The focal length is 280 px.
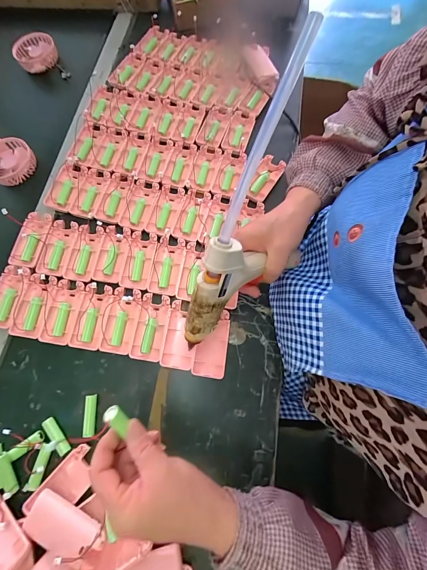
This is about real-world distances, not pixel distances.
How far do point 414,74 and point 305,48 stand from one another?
160 millimetres

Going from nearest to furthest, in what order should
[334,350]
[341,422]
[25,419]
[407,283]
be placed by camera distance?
[407,283], [334,350], [341,422], [25,419]

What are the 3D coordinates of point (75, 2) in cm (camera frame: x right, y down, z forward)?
(-32.5, -66.2, 58.6)

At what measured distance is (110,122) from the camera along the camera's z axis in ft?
1.617

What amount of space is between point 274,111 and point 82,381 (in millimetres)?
403

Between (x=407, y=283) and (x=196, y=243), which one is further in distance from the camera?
(x=196, y=243)

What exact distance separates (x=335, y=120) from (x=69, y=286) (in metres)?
0.448

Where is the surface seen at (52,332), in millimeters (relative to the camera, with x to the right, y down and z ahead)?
(-235, 68, 393)

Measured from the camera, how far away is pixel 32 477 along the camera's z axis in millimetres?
346

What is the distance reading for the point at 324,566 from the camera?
23.8 cm

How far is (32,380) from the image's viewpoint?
0.387 metres

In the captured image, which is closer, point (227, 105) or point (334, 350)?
point (334, 350)

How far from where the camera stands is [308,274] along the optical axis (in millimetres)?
339

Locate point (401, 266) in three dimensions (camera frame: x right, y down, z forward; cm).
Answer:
(14.4, -1.5, 22.0)

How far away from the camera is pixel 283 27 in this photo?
1.965 feet

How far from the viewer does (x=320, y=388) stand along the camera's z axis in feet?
1.084

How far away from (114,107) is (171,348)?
0.463 m

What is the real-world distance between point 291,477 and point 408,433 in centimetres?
77.7

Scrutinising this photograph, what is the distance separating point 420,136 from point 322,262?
0.148 metres

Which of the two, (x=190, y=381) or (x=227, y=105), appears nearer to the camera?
(x=190, y=381)

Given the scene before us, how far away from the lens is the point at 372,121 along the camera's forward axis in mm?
325

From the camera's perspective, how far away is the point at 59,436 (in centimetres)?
36.2

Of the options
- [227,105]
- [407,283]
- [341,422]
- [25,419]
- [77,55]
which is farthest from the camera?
[77,55]
